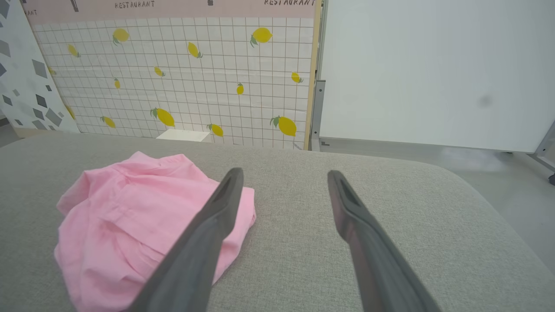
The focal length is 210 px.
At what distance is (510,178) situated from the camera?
935 millimetres

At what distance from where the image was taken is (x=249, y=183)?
34.9cm

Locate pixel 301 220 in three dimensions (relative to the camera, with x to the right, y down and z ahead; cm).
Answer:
(3.0, 8.7, 28.5)

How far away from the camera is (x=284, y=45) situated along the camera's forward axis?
786 mm

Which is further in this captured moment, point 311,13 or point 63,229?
point 311,13

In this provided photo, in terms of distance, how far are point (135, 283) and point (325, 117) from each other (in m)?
0.980

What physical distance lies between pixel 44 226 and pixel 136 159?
0.511 feet

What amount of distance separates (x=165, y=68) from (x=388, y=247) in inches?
41.28

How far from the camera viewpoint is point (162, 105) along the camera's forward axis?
989 mm

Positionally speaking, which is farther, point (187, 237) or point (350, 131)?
point (350, 131)

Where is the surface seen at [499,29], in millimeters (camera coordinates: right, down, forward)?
(827, -472, 764)

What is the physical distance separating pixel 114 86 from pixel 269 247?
1.127 m

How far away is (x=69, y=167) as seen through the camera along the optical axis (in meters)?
0.381

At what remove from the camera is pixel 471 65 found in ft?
2.762

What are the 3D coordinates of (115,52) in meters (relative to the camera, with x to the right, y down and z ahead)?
(-0.696, -0.439, 0.888)

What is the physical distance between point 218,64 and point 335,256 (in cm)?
83.6

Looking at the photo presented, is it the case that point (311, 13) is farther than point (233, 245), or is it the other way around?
point (311, 13)

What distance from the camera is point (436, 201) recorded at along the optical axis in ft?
1.081

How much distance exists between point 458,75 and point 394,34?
32.5cm

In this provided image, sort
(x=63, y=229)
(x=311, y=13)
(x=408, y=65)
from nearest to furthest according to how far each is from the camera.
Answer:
(x=63, y=229) < (x=311, y=13) < (x=408, y=65)

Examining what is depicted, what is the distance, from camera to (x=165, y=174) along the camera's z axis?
262mm

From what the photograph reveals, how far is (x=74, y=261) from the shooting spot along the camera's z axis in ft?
0.614

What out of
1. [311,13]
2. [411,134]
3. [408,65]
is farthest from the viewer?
[411,134]
